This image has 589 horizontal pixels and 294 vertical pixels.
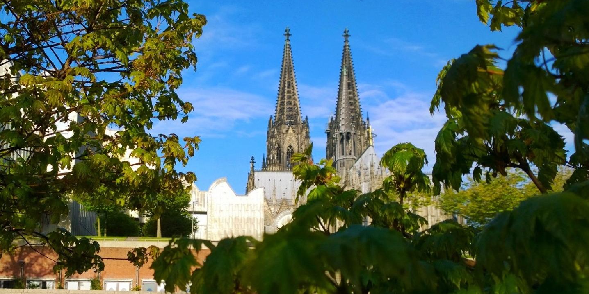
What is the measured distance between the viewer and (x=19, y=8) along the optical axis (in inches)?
375

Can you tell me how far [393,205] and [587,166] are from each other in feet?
5.78

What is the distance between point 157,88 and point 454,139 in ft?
21.5

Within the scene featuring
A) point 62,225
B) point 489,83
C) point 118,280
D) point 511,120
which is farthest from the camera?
point 62,225

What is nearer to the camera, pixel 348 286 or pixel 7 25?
pixel 348 286

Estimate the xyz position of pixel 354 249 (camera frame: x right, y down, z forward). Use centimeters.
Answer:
(18, 31, 178)

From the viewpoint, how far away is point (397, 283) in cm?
244

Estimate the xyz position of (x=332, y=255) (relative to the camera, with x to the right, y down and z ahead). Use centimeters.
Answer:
(11, 32, 173)

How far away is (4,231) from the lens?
8.66 m

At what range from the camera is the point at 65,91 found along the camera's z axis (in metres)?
8.88

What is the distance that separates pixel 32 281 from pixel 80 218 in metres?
15.6

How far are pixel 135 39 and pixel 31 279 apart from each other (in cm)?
2563

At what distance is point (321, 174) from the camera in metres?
7.52

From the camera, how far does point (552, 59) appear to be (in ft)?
7.05

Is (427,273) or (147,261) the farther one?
(147,261)

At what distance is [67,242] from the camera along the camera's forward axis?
9.58 meters

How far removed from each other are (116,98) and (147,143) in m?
0.90

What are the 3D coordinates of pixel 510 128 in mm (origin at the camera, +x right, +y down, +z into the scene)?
(1585, -137, 4366)

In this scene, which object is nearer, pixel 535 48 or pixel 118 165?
pixel 535 48

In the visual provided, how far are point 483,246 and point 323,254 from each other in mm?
706

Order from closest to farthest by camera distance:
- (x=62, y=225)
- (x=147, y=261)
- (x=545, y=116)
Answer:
(x=545, y=116) → (x=147, y=261) → (x=62, y=225)

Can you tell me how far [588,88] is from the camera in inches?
130

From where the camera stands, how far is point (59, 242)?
30.8 feet
